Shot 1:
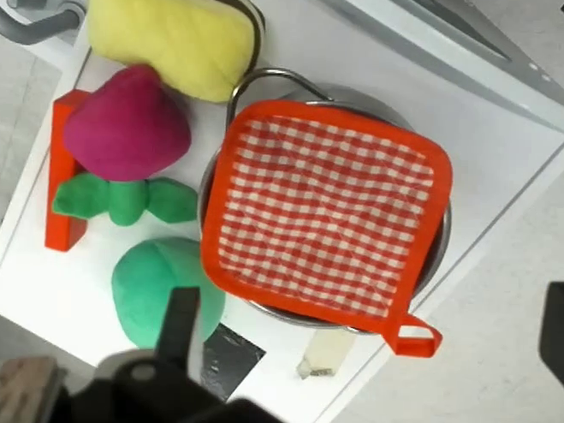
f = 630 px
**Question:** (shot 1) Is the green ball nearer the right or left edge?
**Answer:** Left

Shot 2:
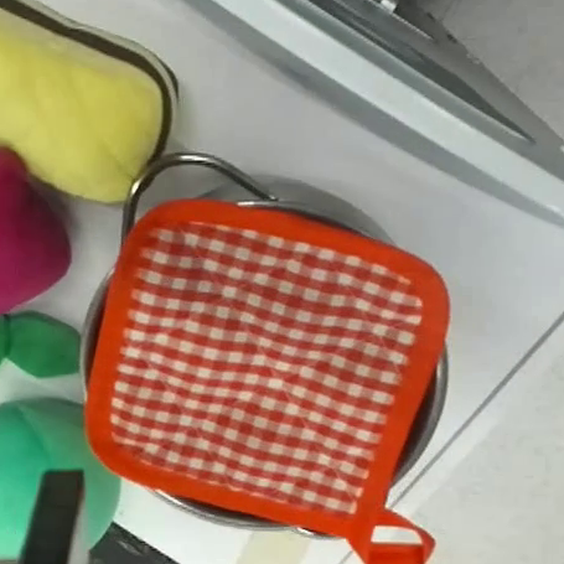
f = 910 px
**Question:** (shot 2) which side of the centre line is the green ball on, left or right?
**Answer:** Left

